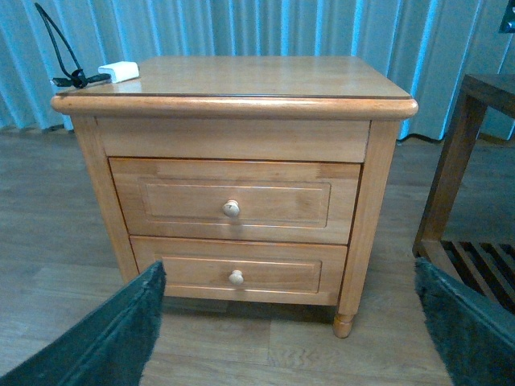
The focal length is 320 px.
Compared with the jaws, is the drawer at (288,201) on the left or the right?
Right, judging by the image.
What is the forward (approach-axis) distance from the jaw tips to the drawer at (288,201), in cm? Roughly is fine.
Approx. 34 centimetres.
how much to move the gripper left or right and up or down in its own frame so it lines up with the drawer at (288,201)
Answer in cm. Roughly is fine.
The gripper should go 4 centimetres to the right and 18 centimetres down.
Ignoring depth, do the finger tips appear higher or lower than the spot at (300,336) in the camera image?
The finger tips are higher in the camera image.
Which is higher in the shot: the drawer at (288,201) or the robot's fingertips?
The drawer at (288,201) is higher in the shot.
